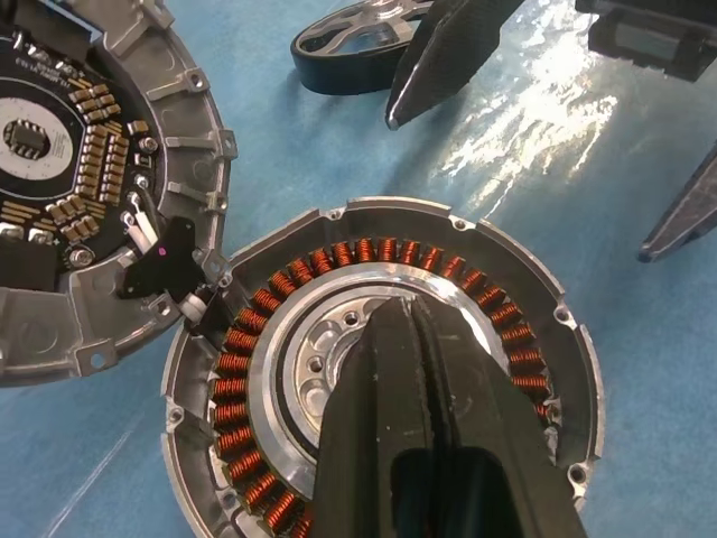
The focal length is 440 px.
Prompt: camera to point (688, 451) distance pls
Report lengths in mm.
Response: Depth: 116 millimeters.

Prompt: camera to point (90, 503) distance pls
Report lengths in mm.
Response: Depth: 115 millimeters.

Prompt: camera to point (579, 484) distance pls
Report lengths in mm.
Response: Depth: 81 millimeters.

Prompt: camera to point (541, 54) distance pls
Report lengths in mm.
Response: Depth: 213 millimeters.

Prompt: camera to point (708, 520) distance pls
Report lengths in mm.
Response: Depth: 107 millimeters.

